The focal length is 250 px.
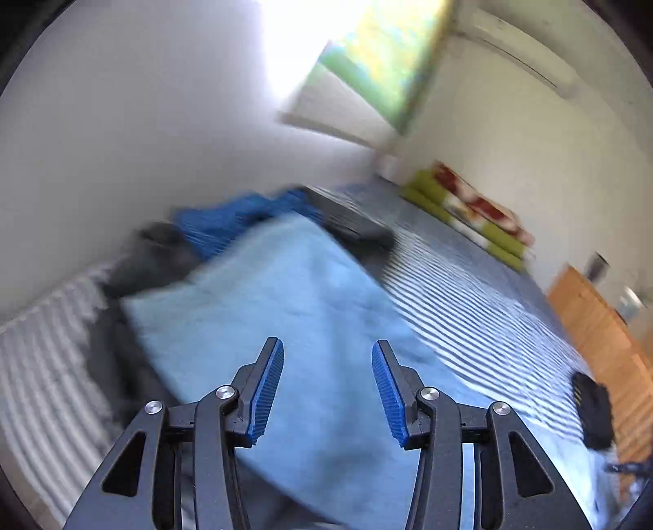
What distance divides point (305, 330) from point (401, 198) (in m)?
1.255

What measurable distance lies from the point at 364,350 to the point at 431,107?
169.3 cm

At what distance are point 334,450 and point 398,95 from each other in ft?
3.957

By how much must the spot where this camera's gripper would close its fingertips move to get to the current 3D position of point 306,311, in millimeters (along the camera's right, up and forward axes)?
(-18, 2, 89)

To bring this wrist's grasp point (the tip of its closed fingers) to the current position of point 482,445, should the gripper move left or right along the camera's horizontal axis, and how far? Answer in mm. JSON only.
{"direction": "right", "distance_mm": 46}

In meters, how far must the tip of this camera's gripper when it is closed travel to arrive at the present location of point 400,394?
0.065

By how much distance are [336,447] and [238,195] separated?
0.484 m

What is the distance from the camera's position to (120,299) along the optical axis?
0.477 feet

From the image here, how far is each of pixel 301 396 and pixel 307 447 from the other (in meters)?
0.037

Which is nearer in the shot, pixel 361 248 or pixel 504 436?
pixel 504 436

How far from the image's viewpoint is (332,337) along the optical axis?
209mm

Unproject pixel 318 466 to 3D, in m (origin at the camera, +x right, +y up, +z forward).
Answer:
(-0.006, -0.126, 0.129)

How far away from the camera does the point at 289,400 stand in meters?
0.152

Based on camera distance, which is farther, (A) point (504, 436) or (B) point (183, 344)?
(B) point (183, 344)

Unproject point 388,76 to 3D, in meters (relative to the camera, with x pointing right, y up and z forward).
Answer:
(0.216, 0.693, 0.658)

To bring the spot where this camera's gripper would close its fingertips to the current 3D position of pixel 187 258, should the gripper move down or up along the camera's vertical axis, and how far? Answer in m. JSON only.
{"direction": "up", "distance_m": 0.050}

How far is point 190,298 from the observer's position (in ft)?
0.623

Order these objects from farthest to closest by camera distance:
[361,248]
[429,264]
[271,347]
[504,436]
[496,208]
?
[496,208] > [429,264] > [361,248] > [271,347] > [504,436]

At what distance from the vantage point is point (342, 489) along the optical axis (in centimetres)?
12.3

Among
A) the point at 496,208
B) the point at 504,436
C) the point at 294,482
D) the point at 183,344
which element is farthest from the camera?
the point at 496,208

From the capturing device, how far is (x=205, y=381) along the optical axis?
0.463ft

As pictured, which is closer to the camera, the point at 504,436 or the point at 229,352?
the point at 504,436

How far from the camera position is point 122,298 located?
14.8 cm

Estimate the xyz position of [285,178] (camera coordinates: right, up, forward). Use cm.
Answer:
(-10.8, 24.7, 61.1)

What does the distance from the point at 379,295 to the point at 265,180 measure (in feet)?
1.347

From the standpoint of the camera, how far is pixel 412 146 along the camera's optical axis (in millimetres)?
1456

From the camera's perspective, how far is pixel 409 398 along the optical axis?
0.220ft
